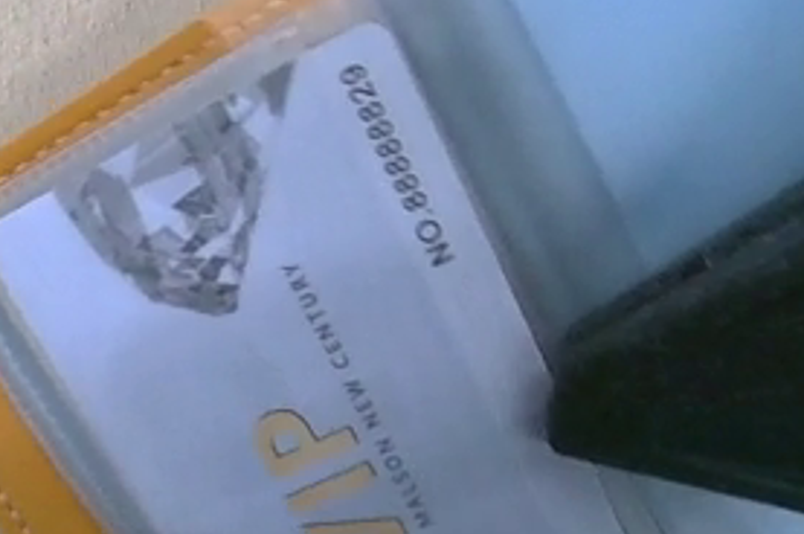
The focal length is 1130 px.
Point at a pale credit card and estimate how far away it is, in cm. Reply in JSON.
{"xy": [262, 297], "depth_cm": 14.6}
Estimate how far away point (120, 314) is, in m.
0.144
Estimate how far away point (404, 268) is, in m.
0.148
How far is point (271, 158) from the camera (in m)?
0.144
